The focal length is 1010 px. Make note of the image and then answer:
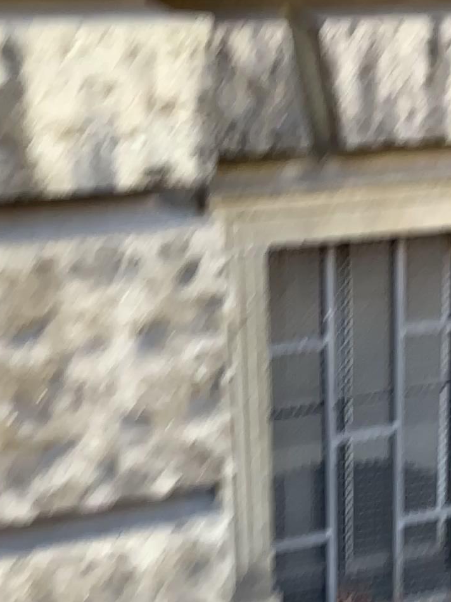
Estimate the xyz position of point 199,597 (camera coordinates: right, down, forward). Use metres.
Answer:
(-0.04, 0.52, 1.77)

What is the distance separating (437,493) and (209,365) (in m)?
1.08

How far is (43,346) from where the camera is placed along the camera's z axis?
1542mm

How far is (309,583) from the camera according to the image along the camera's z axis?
8.00ft

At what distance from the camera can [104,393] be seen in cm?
159

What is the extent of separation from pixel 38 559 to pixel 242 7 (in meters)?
1.01

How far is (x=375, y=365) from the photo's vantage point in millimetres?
2313

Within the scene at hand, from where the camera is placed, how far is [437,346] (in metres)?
2.37

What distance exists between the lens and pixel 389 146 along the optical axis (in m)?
2.03

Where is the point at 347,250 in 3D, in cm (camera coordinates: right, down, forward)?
(27, -11, 222)

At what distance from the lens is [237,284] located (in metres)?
1.96

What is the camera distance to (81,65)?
1.46m

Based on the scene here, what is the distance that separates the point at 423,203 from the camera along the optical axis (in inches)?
82.6

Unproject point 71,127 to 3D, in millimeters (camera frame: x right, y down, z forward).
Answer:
(-224, -253, 1478)
